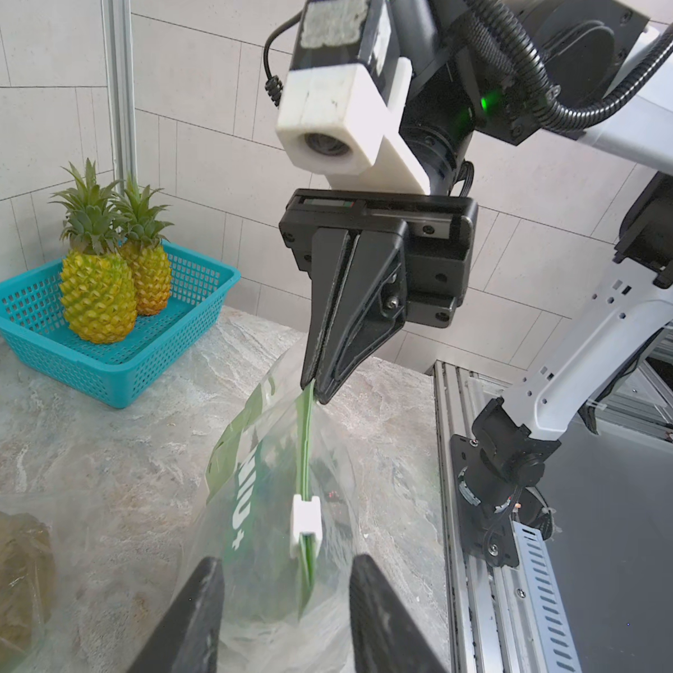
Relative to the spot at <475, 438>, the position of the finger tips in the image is lower.
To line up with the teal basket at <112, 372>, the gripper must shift left.
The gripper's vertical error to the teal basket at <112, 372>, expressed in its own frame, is 14 centimetres down.
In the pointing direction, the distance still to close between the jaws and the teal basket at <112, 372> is 33 centimetres.
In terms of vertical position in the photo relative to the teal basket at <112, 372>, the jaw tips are further down.
